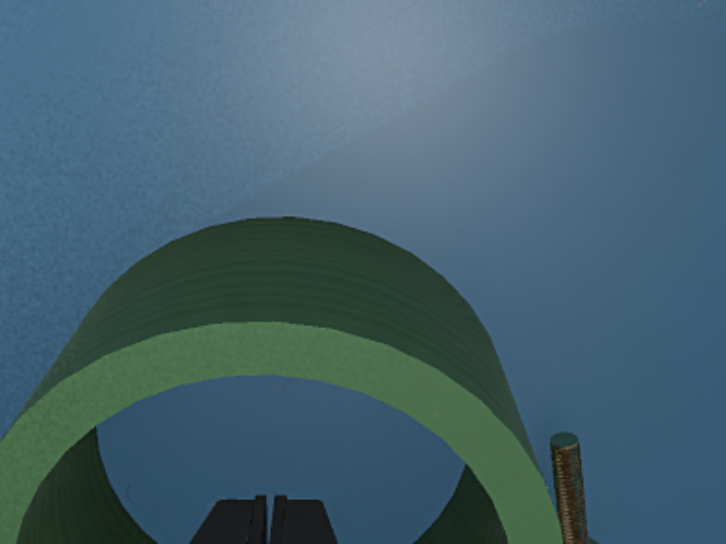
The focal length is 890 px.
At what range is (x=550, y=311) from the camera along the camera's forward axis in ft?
0.578

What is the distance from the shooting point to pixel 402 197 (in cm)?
16.7

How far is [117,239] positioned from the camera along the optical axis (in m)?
0.169

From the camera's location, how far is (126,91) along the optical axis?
0.159 m

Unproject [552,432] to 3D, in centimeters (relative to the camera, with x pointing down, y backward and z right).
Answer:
(3.3, -18.6, 3.9)

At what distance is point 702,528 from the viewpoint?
19.5 centimetres

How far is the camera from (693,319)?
0.178m

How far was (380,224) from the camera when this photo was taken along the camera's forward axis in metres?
0.169

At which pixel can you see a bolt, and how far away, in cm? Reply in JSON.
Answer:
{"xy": [573, 507], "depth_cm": 18.4}

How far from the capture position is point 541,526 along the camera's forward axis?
136 millimetres

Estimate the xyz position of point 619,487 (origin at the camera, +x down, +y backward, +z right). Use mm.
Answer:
(45, -191, 54)
